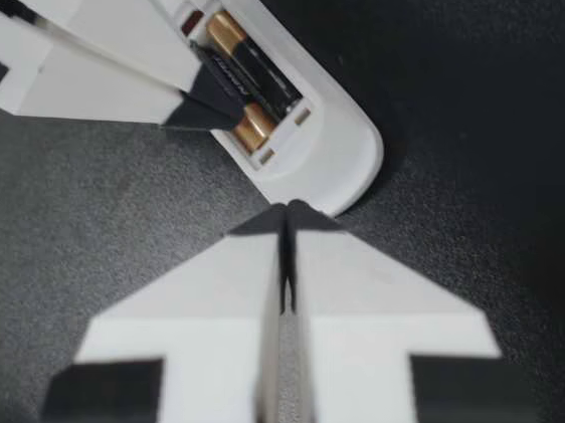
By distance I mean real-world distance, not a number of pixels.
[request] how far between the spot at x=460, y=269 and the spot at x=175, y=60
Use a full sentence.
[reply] In the real scene, the spot at x=460, y=269 and the spot at x=175, y=60 are separated by 11.9 cm, point to point.
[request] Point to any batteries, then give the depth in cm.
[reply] x=247, y=78, 23.7 cm
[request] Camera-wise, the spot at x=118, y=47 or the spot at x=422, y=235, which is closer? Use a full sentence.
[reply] Comparing how far the spot at x=118, y=47 and the spot at x=422, y=235 are from the camera, the nearer is the spot at x=118, y=47.
